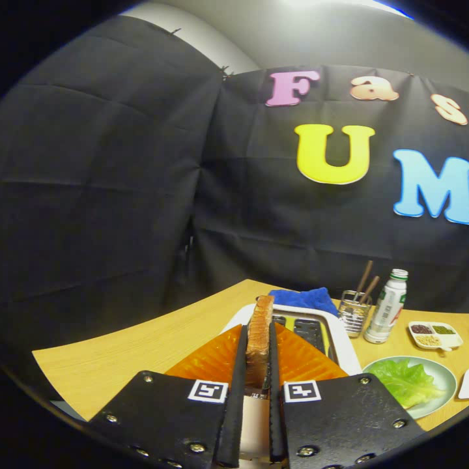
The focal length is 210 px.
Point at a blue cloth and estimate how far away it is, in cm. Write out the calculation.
Pixel: (305, 298)
Edge pixels: (271, 290), (333, 303)
Apparent span = √((333 - 271)² + (303 - 290)²) = 63 px
Actual span ≈ 16.7 cm
Distance from the camera = focal length · actual span / apparent span = 210 · 16.7 / 63 = 55.7 cm
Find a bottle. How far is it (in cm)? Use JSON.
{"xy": [387, 308], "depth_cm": 39.6}
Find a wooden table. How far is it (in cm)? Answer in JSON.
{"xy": [134, 358], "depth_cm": 28.2}
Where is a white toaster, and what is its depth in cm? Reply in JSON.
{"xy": [340, 338], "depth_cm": 18.0}
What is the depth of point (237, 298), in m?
0.648
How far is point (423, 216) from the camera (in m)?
0.626
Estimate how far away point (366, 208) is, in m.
0.718
